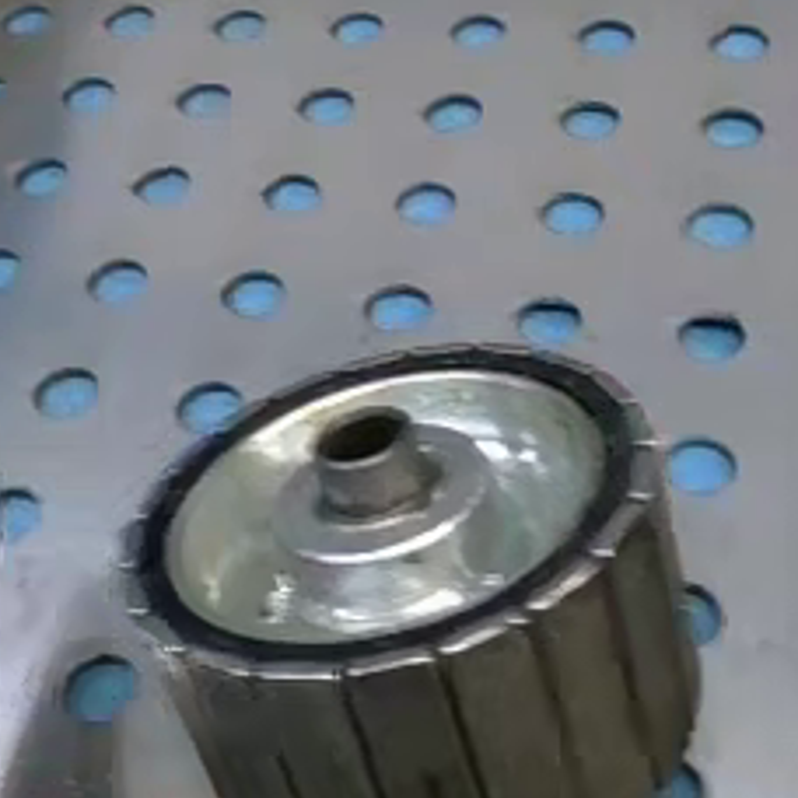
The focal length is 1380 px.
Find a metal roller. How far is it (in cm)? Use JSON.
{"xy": [407, 593], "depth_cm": 8.5}
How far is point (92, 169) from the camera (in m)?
0.16
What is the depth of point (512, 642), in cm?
8.2
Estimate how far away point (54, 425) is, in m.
0.13
